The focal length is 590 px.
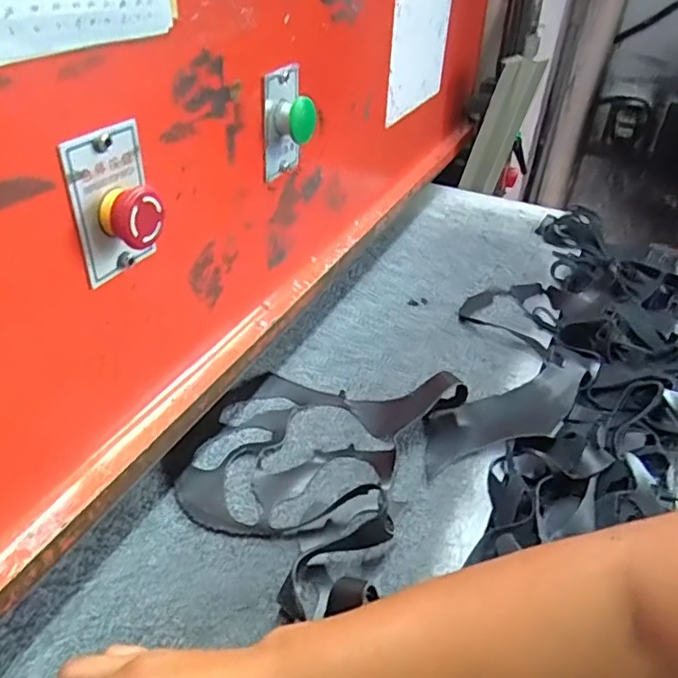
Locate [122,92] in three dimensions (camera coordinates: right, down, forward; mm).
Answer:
(-127, -144, 342)

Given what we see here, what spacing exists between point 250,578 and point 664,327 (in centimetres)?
57.4

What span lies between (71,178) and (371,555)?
1.084ft

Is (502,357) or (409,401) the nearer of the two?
(409,401)

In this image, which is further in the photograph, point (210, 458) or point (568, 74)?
point (568, 74)

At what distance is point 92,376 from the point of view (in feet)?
1.261

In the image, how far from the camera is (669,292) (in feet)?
2.576

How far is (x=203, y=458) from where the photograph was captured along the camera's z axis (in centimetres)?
50.8

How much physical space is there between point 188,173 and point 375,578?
0.322m

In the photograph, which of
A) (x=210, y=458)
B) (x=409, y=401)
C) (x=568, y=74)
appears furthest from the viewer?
(x=568, y=74)

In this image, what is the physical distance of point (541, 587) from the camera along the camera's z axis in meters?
0.319

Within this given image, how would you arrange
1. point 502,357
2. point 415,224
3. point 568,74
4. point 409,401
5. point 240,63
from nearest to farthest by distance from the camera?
point 240,63 < point 409,401 < point 502,357 < point 415,224 < point 568,74

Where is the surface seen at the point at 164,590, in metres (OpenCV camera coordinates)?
(-0.123, 0.176, 0.411)

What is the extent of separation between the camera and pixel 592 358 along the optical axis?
0.648 metres

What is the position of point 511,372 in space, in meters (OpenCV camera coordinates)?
(0.187, 0.036, 0.637)

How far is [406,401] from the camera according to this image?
0.568 metres

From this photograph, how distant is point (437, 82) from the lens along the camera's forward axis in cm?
88.5

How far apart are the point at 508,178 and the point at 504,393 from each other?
0.871 metres

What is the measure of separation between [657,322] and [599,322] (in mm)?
129

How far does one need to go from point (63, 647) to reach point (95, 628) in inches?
0.79

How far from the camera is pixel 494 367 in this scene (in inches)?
25.46

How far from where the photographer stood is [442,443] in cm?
53.8

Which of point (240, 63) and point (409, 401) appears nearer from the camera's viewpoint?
point (240, 63)
